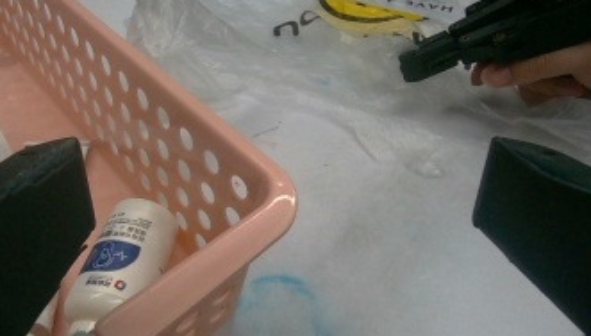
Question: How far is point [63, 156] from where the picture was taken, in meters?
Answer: roughly 0.07 meters

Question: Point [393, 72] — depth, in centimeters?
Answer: roughly 35 centimeters

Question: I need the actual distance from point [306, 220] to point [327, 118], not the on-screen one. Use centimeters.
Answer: roughly 10 centimeters

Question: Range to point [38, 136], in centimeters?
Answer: roughly 22 centimeters

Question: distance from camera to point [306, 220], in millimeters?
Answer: roughly 215 millimeters

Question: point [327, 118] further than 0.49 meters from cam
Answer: no

